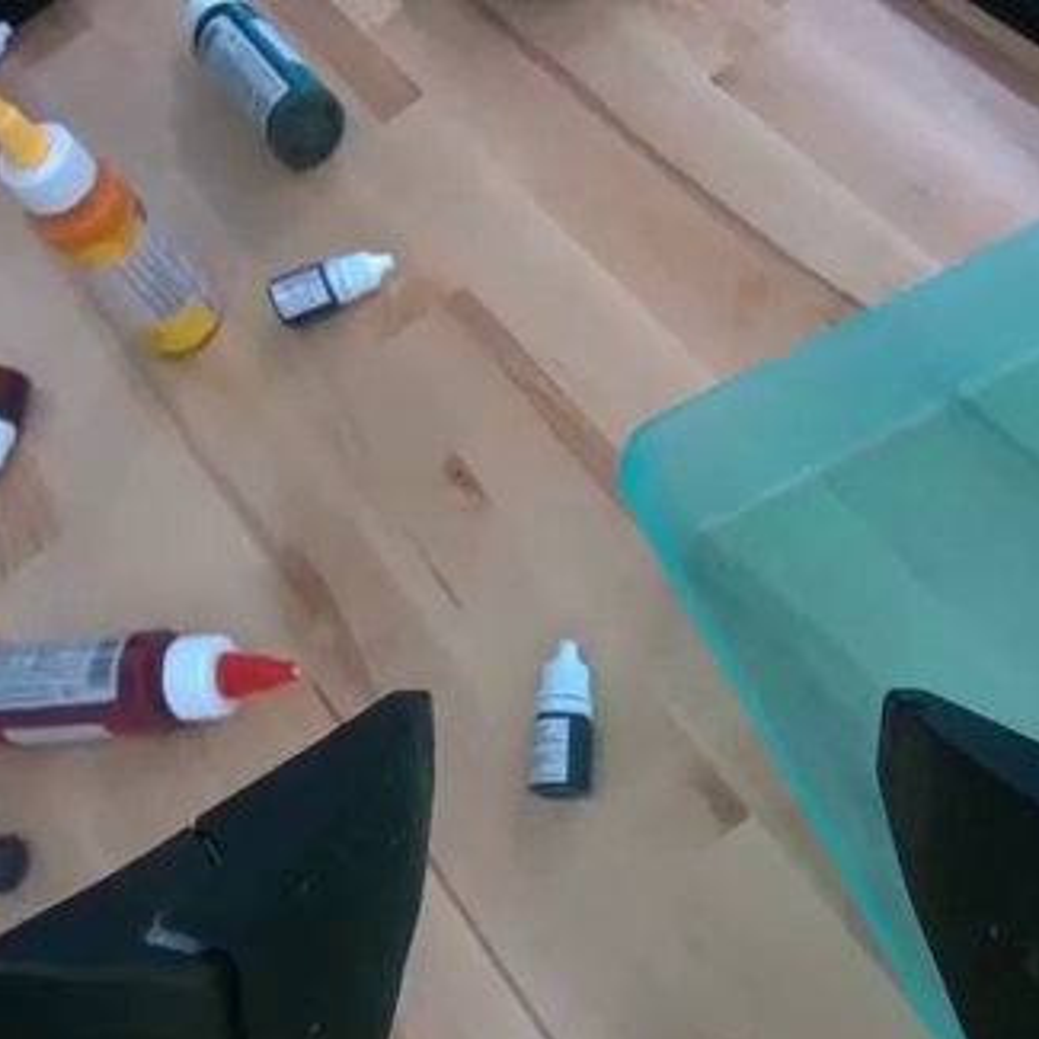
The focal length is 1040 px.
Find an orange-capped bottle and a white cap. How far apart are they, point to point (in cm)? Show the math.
Orange-capped bottle: at (68, 190), depth ≈ 34.1 cm
White cap: at (567, 676), depth ≈ 32.5 cm
Difference across the image ≈ 22.9 cm
Depth difference = 34.1 - 32.5 = 1.6 cm
Distance = √(difference across the image² + depth difference²) = √(22.9² + 1.6²) = 23.0 cm
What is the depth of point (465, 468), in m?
0.376
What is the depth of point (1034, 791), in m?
0.083
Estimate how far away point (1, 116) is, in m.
0.326
